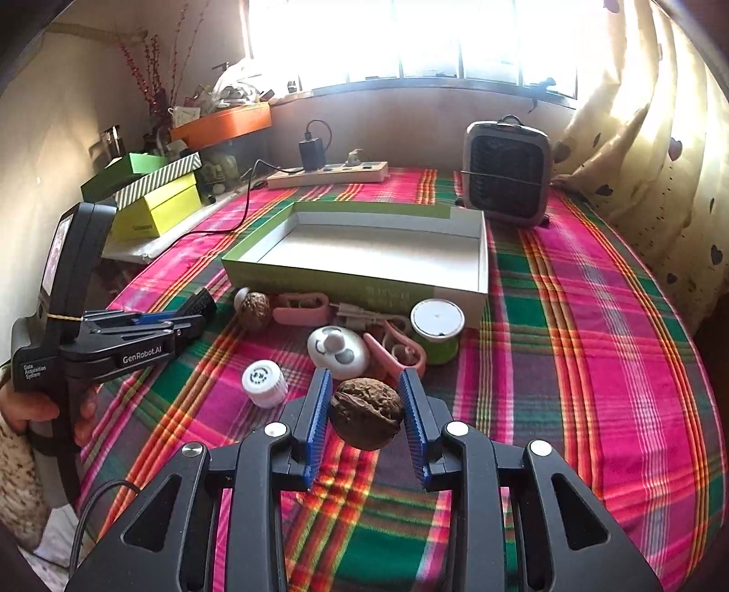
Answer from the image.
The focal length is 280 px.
how far is pixel (x=460, y=358) from pixel (x=369, y=128) in real life
Use inches.
24.4 inches
How far is pixel (x=431, y=431) from me, looking through this camera, in inches?
2.9 inches
Which object lies further away from the lens, pixel (x=369, y=128) or pixel (x=558, y=174)?
Pixel (x=369, y=128)
How far is pixel (x=460, y=358) from me, looking through this camera, in inches?
7.1 inches
